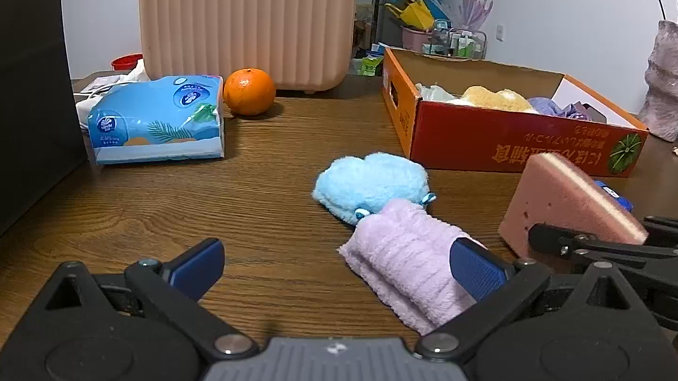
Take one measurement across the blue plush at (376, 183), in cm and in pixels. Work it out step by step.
True size ≈ 8.7 cm
Opposite edges: (317, 200), (424, 170)
Size in the image = √((424 - 317)² + (200 - 170)²) = 111 px
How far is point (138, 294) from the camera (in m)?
0.076
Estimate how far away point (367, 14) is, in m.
4.246
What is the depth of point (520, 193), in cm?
22.0
